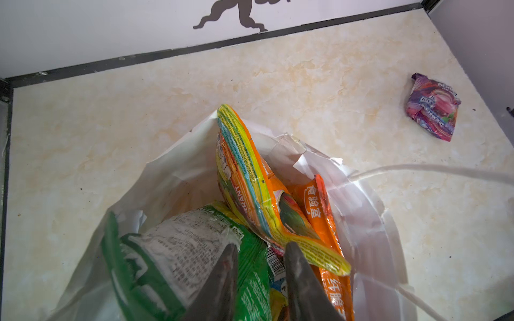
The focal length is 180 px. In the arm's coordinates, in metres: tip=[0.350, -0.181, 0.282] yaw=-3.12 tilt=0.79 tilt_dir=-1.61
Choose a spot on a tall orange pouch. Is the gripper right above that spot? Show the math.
Tall orange pouch: at (311, 197)
Where the gripper would land: (249, 227)
Gap right in the image: about 0.049 m
Gap up in the image: about 0.034 m
Image right, in the arm's axes = (cos(yaw), sin(yaw)) = (cos(-3.12), sin(-3.12)) = (-1.000, -0.022)
Image up, in the arm's axes = (-sin(yaw), cos(yaw)) = (0.022, -1.000)
Move = gap right * image right + gap up * image up = 0.049 * (-1.000, -0.022) + 0.034 * (0.022, -1.000) = (-0.048, -0.035) m
New position = tip + move = (0.350, -0.181) + (-0.048, -0.035) = (0.302, -0.216) m
Distance to move = sqrt((-0.048)^2 + (-0.035)^2) = 0.059 m
Lined up (within 0.02 m)? 0.059 >= 0.02, so no
